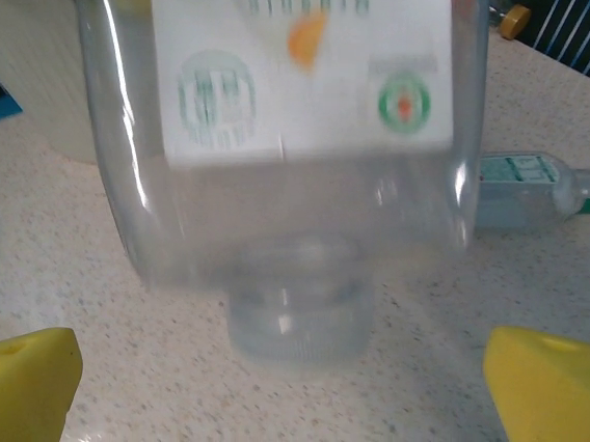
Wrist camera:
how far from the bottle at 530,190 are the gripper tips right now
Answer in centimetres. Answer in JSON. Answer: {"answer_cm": 30.1}
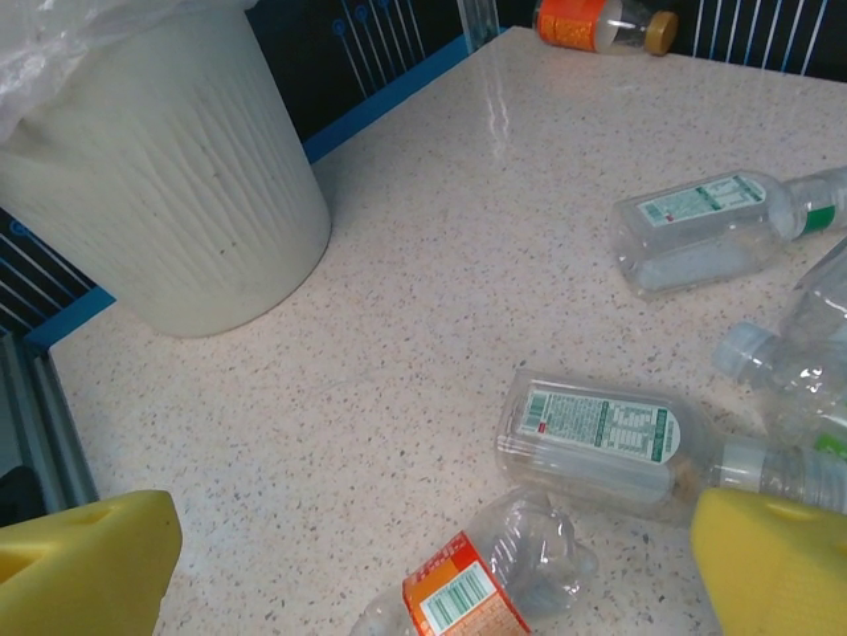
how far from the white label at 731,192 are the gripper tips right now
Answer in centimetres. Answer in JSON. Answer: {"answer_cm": 33.5}
